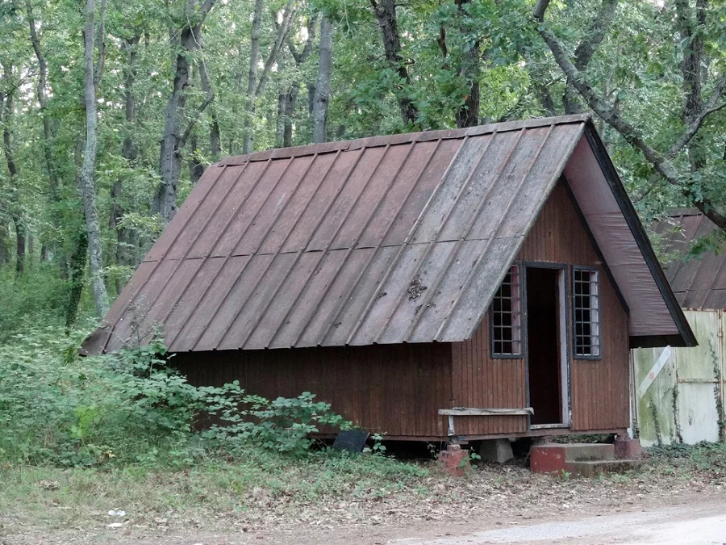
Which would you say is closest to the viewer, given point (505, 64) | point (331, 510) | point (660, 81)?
point (331, 510)

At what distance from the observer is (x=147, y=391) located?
13695 millimetres

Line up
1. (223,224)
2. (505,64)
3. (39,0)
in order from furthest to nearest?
(39,0), (505,64), (223,224)

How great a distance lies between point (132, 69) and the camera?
30.6 meters

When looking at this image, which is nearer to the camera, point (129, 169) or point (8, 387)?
point (8, 387)

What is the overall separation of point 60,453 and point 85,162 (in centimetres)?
1363

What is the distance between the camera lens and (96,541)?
910 cm

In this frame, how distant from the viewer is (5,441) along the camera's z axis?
41.4 feet

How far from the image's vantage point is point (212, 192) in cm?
1766

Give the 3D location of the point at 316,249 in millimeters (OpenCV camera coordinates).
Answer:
(-684, -345, 15258)

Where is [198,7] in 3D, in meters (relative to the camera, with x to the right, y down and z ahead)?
(-4.30, -6.90, 27.00)

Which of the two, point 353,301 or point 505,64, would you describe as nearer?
point 353,301

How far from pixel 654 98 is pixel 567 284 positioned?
1009 cm

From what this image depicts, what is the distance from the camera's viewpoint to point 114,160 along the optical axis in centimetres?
2872

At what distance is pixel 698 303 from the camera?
22.7 m

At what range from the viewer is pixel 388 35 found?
23906 mm

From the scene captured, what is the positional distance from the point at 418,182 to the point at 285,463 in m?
4.67

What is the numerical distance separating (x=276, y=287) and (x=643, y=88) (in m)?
11.8

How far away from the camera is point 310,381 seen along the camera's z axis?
1497 cm

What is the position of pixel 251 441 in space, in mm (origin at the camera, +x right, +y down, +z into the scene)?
(-1517, 2289, 14055)

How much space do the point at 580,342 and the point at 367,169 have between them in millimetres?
4250

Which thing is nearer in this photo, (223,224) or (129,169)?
(223,224)

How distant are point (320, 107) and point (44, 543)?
18.9 meters
